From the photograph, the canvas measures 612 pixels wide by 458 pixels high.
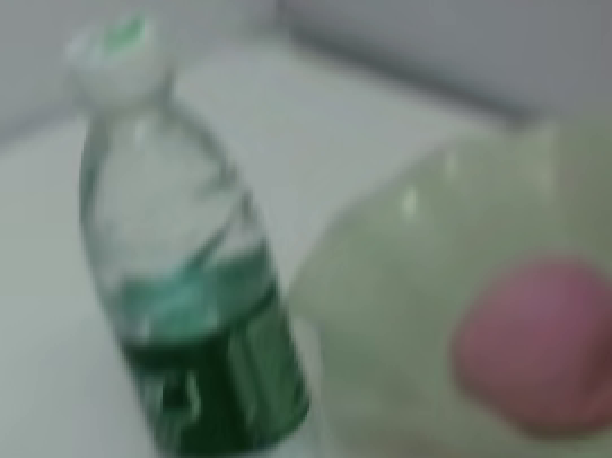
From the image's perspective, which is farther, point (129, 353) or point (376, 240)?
point (376, 240)

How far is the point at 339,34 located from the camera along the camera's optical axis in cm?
86.5

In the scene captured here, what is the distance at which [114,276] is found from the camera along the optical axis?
0.43 m

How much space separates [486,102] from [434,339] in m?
0.25

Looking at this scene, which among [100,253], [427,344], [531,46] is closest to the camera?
[100,253]

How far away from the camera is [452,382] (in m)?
0.49

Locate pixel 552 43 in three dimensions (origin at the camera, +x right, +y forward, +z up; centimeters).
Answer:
(11.5, 66.8, 8.7)

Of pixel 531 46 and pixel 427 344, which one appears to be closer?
pixel 427 344

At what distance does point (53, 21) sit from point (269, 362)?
1.520 ft

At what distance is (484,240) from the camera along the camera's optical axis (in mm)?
557

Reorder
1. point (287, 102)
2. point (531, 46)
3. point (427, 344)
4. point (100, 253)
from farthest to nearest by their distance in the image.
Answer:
1. point (287, 102)
2. point (531, 46)
3. point (427, 344)
4. point (100, 253)

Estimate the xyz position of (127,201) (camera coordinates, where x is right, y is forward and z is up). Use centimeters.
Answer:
(-5.6, 42.7, 0.9)

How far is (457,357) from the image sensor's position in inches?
18.92

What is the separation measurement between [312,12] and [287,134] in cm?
13.9

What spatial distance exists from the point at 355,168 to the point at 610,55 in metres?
0.14

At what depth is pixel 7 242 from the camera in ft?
2.39

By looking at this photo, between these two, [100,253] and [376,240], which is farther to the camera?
[376,240]

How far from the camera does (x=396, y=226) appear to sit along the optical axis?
0.55 meters

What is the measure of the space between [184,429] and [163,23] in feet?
1.58

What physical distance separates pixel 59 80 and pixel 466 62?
0.28 m

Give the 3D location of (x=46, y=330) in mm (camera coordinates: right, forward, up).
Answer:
(-121, 630, -48)

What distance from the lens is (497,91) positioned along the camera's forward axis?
72.9 centimetres

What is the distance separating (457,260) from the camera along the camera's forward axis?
0.55 metres
